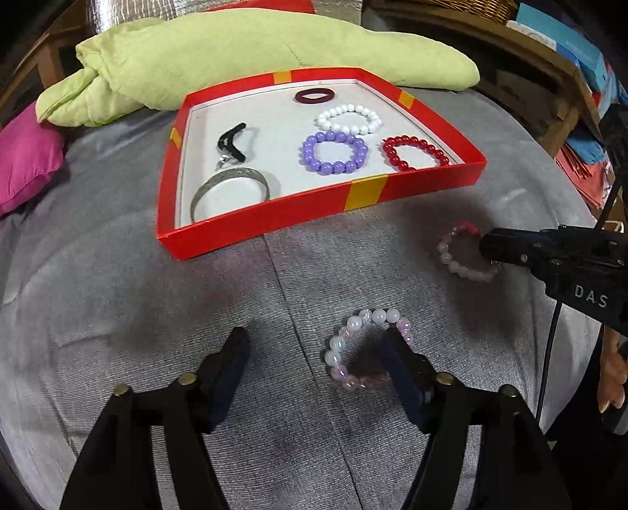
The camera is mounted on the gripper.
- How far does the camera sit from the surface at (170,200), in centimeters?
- About 15.4 centimeters.
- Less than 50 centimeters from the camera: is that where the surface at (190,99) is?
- Yep
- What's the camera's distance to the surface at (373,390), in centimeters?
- Approximately 10.9 centimeters.
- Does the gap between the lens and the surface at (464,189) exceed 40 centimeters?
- Nope
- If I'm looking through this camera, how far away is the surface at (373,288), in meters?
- Depth: 0.134 meters.
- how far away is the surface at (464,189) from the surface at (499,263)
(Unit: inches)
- approx 3.0 inches
